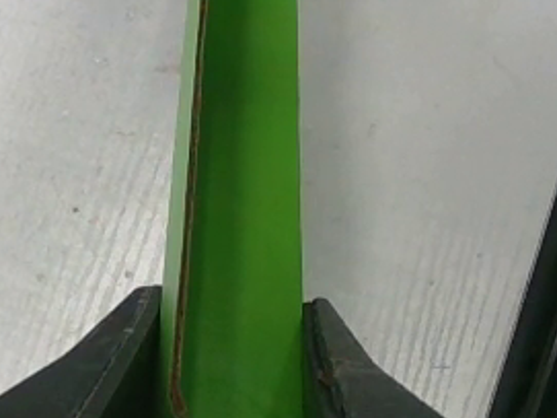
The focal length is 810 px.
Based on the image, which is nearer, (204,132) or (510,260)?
(204,132)

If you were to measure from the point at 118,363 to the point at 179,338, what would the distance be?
22 mm

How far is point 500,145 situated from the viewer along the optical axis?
0.253 meters

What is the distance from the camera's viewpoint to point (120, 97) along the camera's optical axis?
25.6 cm

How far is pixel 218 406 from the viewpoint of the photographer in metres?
0.123

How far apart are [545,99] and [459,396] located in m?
0.096

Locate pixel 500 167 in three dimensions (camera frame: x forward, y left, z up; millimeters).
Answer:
(253, -69, 13)

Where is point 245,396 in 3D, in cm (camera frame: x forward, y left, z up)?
(12.4, 0.5, -2.9)

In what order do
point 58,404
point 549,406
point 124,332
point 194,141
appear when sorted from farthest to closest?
point 549,406 > point 194,141 > point 124,332 > point 58,404

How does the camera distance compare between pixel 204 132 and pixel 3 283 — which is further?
pixel 3 283

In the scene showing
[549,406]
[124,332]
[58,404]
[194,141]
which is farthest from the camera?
[549,406]

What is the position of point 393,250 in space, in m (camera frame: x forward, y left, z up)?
(0.251, -0.035, -0.013)

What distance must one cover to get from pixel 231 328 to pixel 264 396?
1.3 centimetres

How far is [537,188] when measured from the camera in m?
0.252

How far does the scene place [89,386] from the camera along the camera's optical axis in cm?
9.7

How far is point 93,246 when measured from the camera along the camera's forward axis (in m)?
0.252

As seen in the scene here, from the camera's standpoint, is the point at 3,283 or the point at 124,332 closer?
the point at 124,332

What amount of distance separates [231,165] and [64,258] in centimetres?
11.9

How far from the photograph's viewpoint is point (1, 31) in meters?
0.258

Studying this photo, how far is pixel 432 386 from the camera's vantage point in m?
0.247

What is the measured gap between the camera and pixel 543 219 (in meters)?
0.251

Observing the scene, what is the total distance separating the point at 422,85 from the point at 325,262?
6.3cm

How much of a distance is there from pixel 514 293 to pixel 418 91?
0.069 meters
